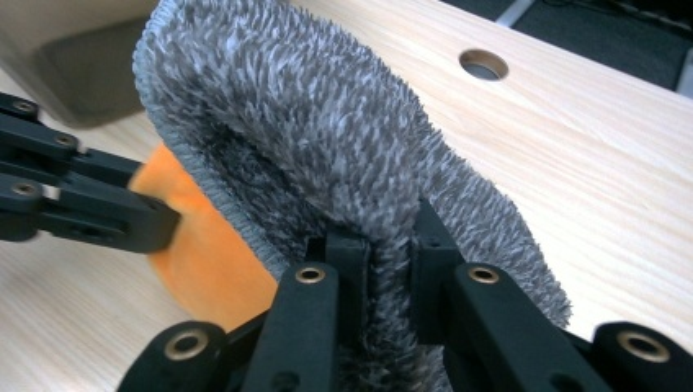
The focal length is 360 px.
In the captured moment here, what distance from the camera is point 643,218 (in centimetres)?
26.4

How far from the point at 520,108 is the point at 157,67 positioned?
31.6cm

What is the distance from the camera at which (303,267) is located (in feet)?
0.242

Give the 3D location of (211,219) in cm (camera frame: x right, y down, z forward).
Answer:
(-4.4, 0.8, 11.7)

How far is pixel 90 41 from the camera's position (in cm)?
22.6

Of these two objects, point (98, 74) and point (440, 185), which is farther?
point (98, 74)

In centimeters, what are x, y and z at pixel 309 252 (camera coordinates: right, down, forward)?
(-0.9, 1.4, 8.7)

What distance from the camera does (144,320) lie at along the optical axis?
193mm

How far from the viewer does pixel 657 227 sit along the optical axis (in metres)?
0.260

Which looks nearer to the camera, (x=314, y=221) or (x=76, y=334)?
(x=314, y=221)

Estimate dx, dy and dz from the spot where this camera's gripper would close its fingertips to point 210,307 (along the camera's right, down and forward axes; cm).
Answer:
(-5.8, 3.4, 1.4)

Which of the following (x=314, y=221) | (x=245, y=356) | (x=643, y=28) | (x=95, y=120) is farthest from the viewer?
(x=643, y=28)

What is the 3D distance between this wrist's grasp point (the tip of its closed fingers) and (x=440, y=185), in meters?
0.027

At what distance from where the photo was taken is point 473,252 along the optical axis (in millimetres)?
118

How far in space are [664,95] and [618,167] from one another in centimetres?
13.5

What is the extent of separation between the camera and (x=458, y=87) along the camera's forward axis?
329mm

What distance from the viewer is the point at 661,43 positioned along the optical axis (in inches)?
63.06

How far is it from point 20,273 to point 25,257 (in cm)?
1.0

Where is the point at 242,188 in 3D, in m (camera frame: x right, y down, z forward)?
(-0.027, -0.002, 0.094)

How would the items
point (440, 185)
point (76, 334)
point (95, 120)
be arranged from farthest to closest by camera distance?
point (95, 120), point (76, 334), point (440, 185)

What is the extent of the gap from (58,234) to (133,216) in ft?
0.084

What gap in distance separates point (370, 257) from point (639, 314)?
0.234m

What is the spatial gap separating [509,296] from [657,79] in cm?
192.3

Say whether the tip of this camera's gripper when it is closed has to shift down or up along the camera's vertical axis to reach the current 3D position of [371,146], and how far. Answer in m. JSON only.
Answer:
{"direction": "up", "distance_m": 0.018}

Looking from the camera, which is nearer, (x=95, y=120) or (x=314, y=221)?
(x=314, y=221)

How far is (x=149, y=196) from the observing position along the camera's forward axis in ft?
0.396

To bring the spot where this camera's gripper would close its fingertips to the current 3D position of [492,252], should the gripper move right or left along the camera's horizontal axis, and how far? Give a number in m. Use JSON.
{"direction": "right", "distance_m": 0.041}
